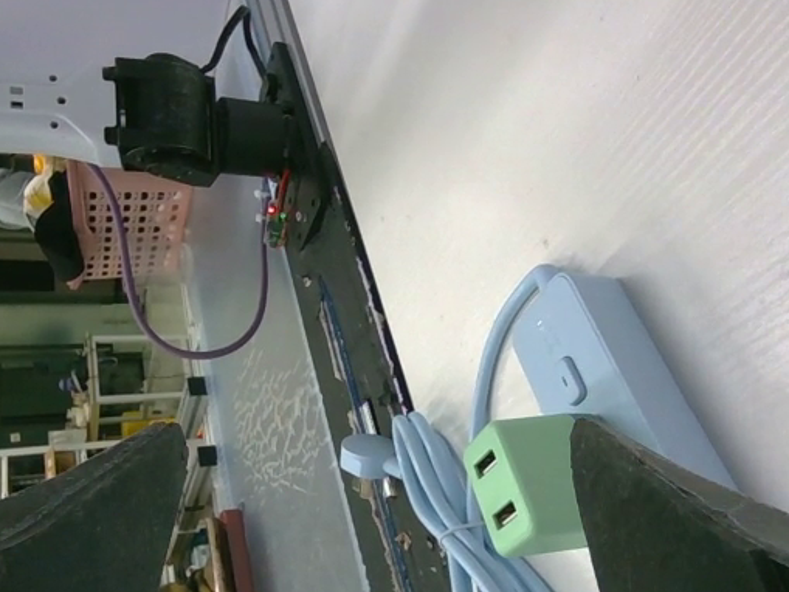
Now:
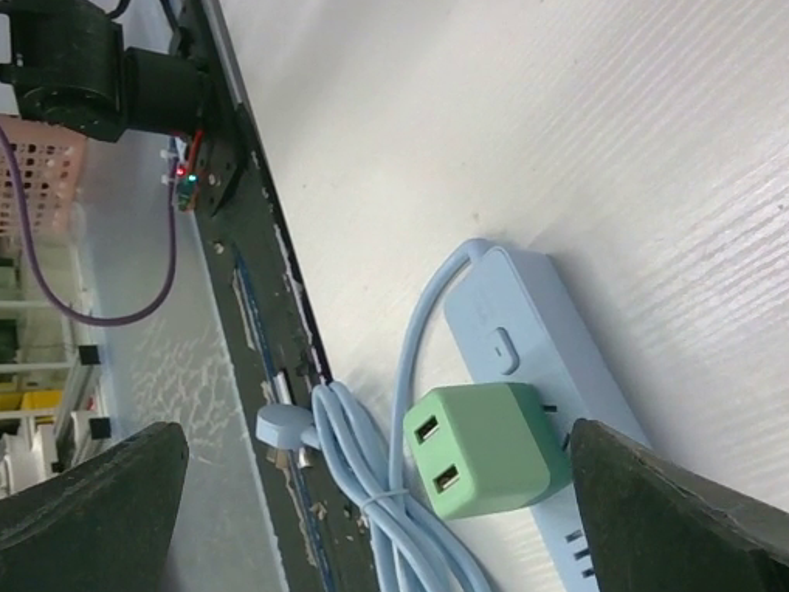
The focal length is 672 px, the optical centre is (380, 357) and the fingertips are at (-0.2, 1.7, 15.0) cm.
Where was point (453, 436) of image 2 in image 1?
[510, 471]
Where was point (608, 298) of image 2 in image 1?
[682, 322]
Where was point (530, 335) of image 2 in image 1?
[597, 364]
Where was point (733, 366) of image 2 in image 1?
out of view
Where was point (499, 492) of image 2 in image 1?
[562, 529]
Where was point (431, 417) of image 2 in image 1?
[489, 451]
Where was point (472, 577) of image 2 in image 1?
out of view
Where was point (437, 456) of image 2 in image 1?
[496, 491]
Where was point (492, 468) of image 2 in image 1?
[551, 505]
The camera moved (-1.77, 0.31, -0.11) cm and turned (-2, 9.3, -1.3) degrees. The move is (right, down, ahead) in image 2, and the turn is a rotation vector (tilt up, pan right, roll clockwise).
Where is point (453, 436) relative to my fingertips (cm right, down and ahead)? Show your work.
Same point in image 1: (510, 471)
Lens distortion: small
With the camera's turn undone = (510, 471) rotated by (2, -9.3, 1.3) degrees = (397, 447)
Disparity in x = 397 - 453 = -56 px
Pixels from centre = 397 - 380 = 17 px
Depth = (focal length * move right - pixels from centre * move ahead) / disparity = (672 * (-1.77) - 17 * (-0.11)) / (-56) = (-1189.44 - (-1.87)) / (-56) = -1187.57 / (-56) = 21.2 cm
Right of the camera = (x - centre x) * depth / focal length = (453 - 380) * 21.2 / 672 = 2.3 cm
Down from the camera = (y - centre y) * depth / focal length = (436 - 357) * 21.2 / 672 = 2.5 cm
Offset = (right, down, depth) - fingertips = (2.3, 2.5, 21.2) - (-0.2, 1.7, 15.0) = (2.5, 0.8, 6.2) cm
Is that point where the fingertips would close? no
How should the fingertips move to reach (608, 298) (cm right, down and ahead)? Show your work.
Same point in image 1: (682, 322)
Lens distortion: small
With the camera's turn undone = (682, 322) rotated by (2, -9.3, 1.3) degrees = (560, 306)
Disparity in x = 560 - 608 = -48 px
Pixels from centre = 560 - 380 = 180 px
Depth = (focal length * move right - pixels from centre * move ahead) / disparity = (672 * (-1.77) - 180 * (-0.11)) / (-48) = (-1189.44 - (-19.8)) / (-48) = -1169.64 / (-48) = 24.4 cm
Right of the camera = (x - centre x) * depth / focal length = (608 - 380) * 24.4 / 672 = 8.3 cm
Down from the camera = (y - centre y) * depth / focal length = (298 - 357) * 24.4 / 672 = -2.1 cm
Offset = (right, down, depth) - fingertips = (8.3, -2.1, 24.4) - (-0.2, 1.7, 15.0) = (8.5, -3.8, 9.4) cm
Is that point where the fingertips would close? no
